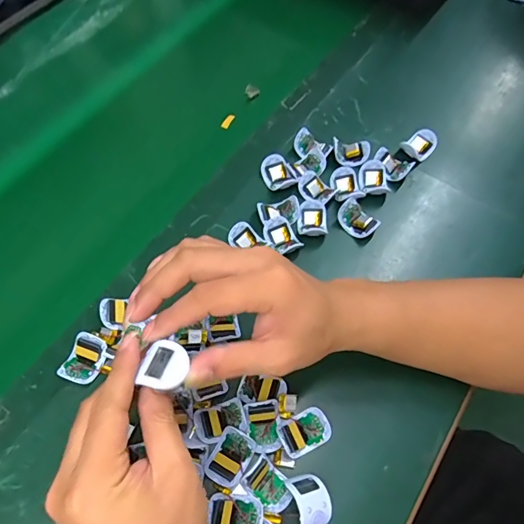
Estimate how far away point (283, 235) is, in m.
0.436
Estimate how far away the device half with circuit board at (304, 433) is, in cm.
35.7
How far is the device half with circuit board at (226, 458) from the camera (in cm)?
34.6
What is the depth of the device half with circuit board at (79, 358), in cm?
38.0
